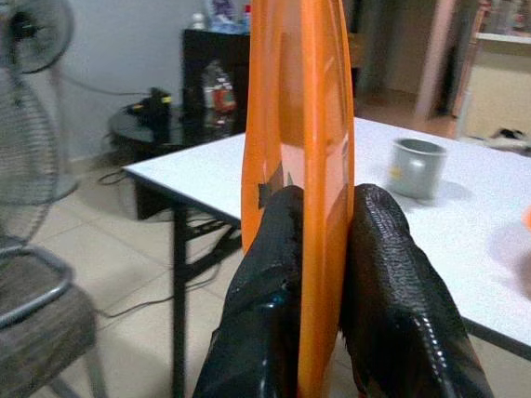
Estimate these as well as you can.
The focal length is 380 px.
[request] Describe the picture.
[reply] Black gripper fingers hold an upright orange object in front of a white table with a metal cup on it, in a tiled room with fans and a chair.
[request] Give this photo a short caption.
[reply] Gripper holding an orange object
[request] Does the grey cup seen at (416, 166) measure less than 0.03 m from side to side?
[reply] nope
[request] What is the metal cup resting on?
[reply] The metal cup is on the white table.
[request] From the camera, how far is the grey cup seen at (416, 166)? Answer in a sentence.
[reply] Relative to the camera, the grey cup seen at (416, 166) sits at a depth of 0.549 m.
